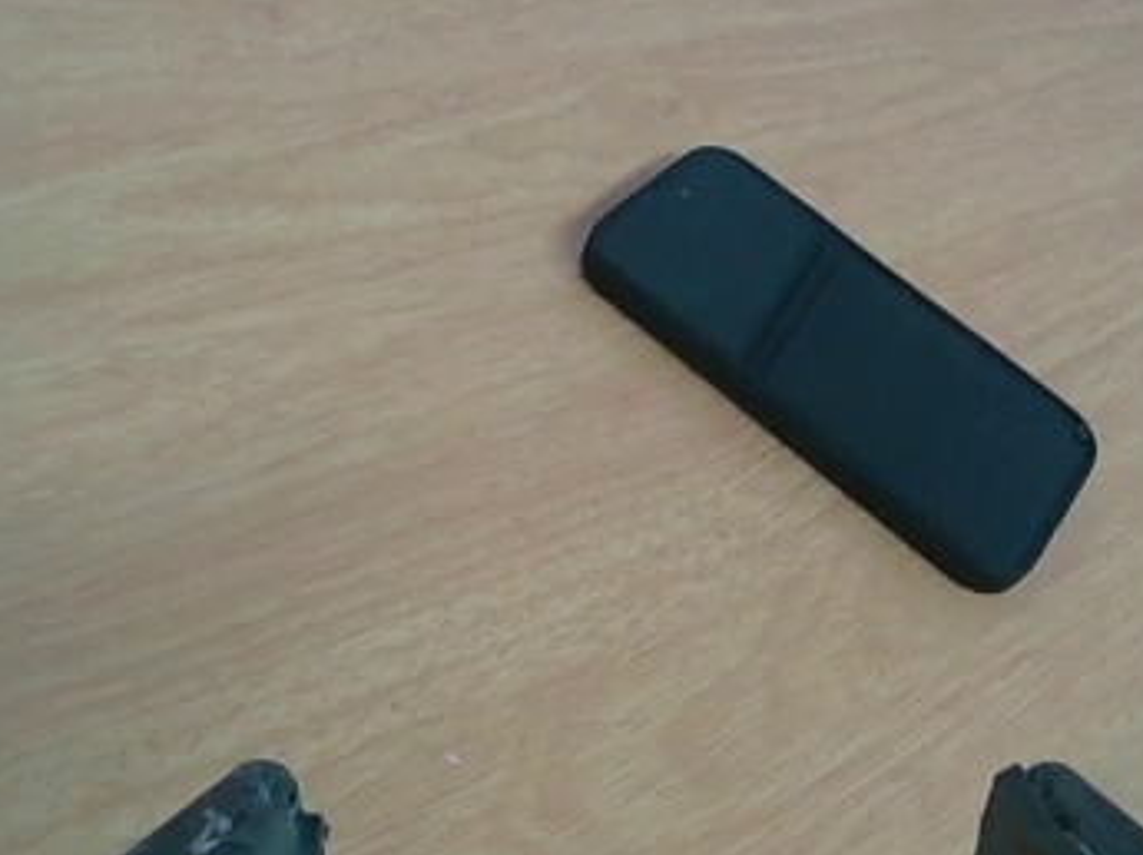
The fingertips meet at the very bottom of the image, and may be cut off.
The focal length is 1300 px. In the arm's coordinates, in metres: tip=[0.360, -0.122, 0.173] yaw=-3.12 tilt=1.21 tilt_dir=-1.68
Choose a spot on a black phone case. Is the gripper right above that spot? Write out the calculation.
Black phone case: pixel (945, 442)
Going straight down, the gripper lands: below the picture
Error right in the picture ≈ 0.138 m
Error up in the picture ≈ 0.193 m
Picture right, in the arm's axes = (cos(yaw), sin(yaw)) = (cos(-3.12), sin(-3.12)) = (-1.000, -0.022)
Picture up, in the arm's axes = (-sin(yaw), cos(yaw)) = (0.022, -1.000)
Move = error right × picture right + error up × picture up = 0.138 × (-1.000, -0.022) + 0.193 × (0.022, -1.000) = (-0.134, -0.196) m
New position = tip + move = (0.360, -0.122) + (-0.134, -0.196) = (0.226, -0.318) m
Distance to move = √((-0.134)² + (-0.196)²) = 0.237 m
Lined up (within 0.02 m)? 0.237 ≥ 0.02, so no
